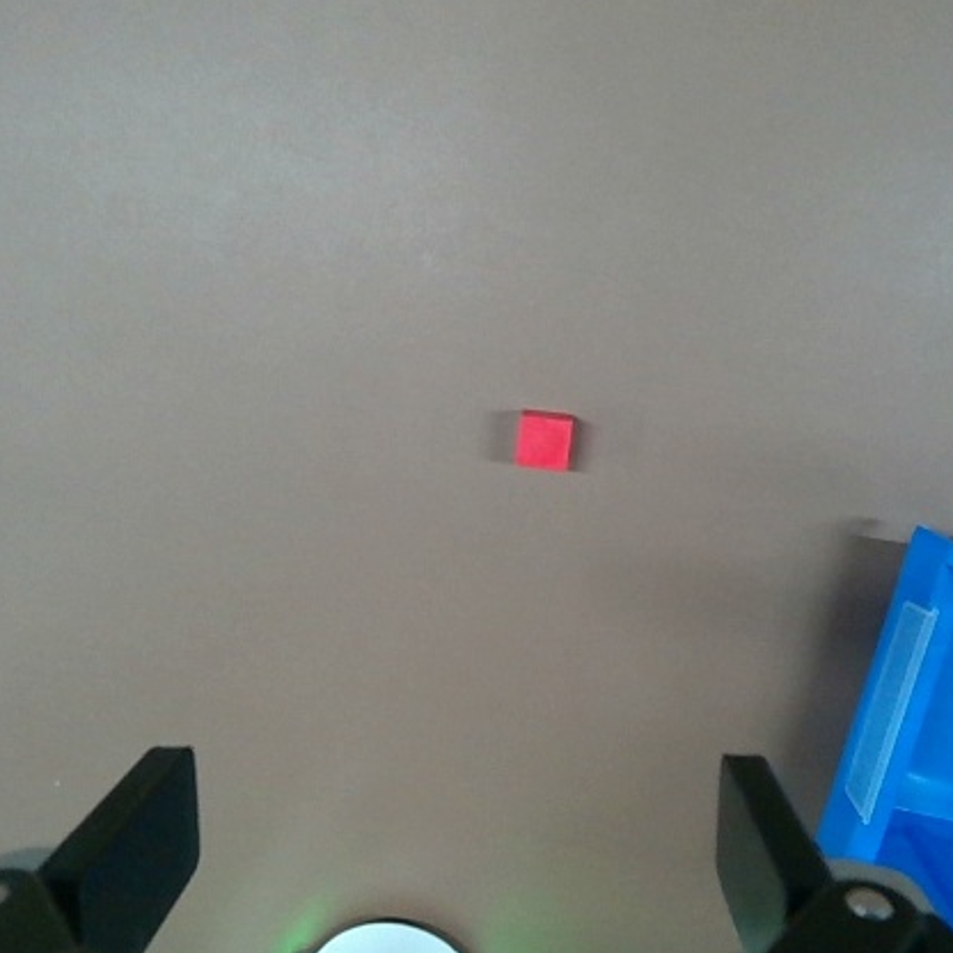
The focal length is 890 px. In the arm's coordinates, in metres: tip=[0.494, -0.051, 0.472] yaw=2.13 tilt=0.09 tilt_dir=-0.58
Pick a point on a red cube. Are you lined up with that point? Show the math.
Red cube: pixel (544, 443)
Spot straight below the gripper: (557, 478)
Error right in the picture ≈ -0.008 m
Error up in the picture ≈ 0.027 m
Picture right, in the arm's axes = (cos(yaw), sin(yaw)) = (cos(2.13), sin(2.13)) = (-0.531, 0.848)
Picture up, in the arm's axes = (-sin(yaw), cos(yaw)) = (-0.848, -0.531)
Move = error right × picture right + error up × picture up = -0.008 × (-0.531, 0.848) + 0.027 × (-0.848, -0.531) = (-0.019, -0.021) m
Goal = tip + move = (0.494, -0.051) + (-0.019, -0.021) = (0.475, -0.072) m
Distance to move = √((-0.019)² + (-0.021)²) = 0.028 m
Lined up (within 0.02 m)? 0.028 ≥ 0.02, so no
